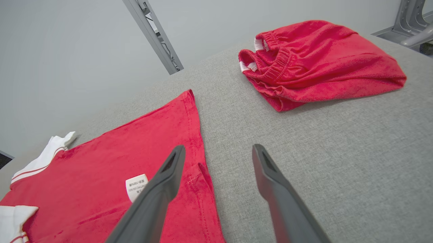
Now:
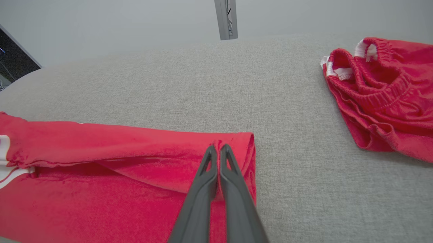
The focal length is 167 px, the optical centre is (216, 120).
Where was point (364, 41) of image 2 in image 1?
[256, 38]
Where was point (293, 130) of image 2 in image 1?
[230, 119]
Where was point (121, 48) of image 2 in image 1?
[84, 116]
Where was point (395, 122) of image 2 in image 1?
[291, 83]
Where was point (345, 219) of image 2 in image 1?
[281, 165]
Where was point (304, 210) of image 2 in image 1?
[250, 172]
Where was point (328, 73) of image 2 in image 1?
[242, 70]
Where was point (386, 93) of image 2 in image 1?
[274, 66]
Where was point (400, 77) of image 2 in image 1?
[279, 52]
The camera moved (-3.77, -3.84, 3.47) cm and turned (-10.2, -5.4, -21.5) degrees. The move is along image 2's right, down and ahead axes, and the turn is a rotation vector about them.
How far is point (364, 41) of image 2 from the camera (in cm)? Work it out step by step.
In image 1: (256, 38)
Lens distortion: too large to triangulate
Estimated depth ≈ 18.5 cm
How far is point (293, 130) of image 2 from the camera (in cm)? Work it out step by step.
In image 1: (230, 119)
Lens distortion: small
With the camera's turn undone = (230, 119) rotated by (10.2, 5.4, 21.5) degrees = (251, 98)
Shift in x = 251 - 293 = -42 px
Pixels from centre = 251 - 216 = 35 px
Depth = (focal length * move right - pixels from centre * move ahead) / shift = (167 * (-3.77) - 35 * 3.47) / (-42) = (-629.59 - 121.45) / (-42) = -751.04 / (-42) = 17.9 cm
